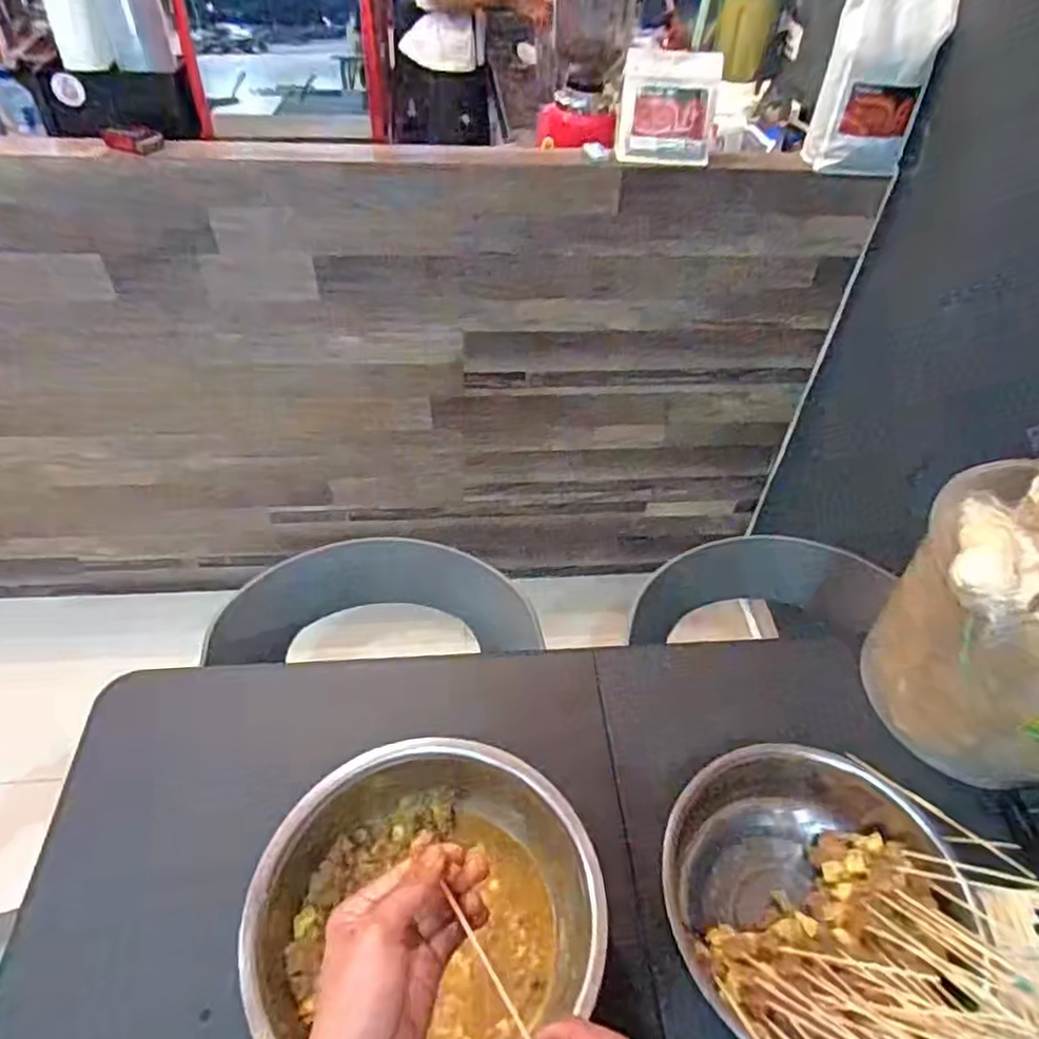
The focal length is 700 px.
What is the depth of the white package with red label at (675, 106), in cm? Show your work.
Edge pixels: (664, 49), (664, 166)
True size ≈ 19.3 cm
Apparent size = 166 - 49 = 117 px
Distance from the camera = focal length * true size / apparent size = 700 * 19.3 / 117 = 115.5 cm
